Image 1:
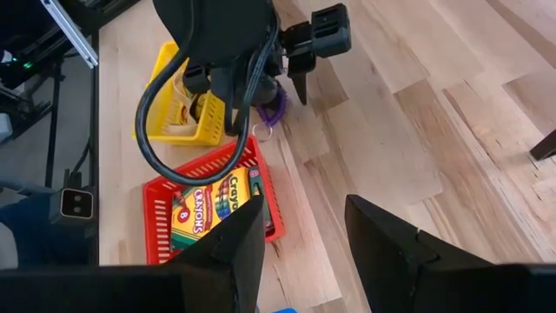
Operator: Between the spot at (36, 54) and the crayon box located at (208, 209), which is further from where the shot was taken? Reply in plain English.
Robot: The spot at (36, 54) lies farther out.
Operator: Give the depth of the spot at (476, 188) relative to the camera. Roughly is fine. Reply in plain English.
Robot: It's 26 cm away.
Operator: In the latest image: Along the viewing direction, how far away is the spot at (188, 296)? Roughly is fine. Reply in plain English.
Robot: Its depth is about 4 cm.
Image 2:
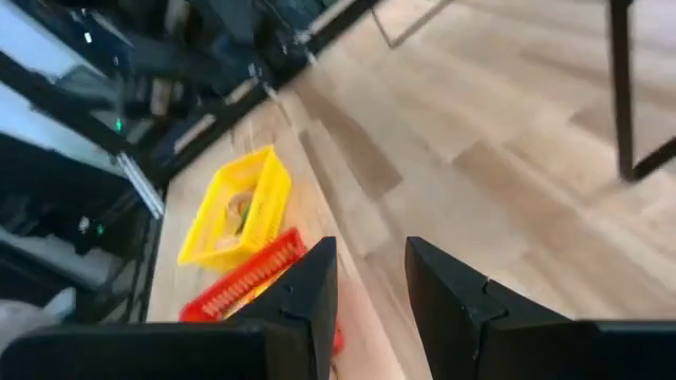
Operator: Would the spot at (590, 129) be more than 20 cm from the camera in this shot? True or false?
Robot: true
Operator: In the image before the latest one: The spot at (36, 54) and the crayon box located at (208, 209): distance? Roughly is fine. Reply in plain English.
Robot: Estimated: 69 cm.
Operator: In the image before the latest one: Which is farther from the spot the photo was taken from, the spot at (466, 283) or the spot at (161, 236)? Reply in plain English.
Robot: the spot at (161, 236)
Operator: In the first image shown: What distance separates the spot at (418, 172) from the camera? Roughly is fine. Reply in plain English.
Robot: Looks like 28 cm.
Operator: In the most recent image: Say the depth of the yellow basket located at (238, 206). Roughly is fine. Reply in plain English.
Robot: 48 cm or so.
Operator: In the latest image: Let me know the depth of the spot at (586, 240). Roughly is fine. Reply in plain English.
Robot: 23 cm.
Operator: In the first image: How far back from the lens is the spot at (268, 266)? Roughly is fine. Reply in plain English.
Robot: Around 30 cm.
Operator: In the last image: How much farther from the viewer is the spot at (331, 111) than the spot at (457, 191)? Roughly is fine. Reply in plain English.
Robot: The gap is 22 cm.
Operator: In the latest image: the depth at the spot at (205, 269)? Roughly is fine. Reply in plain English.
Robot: I'd estimate 47 cm.
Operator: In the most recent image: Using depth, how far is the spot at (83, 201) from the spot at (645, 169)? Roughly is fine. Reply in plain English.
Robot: Somewhere around 99 cm.
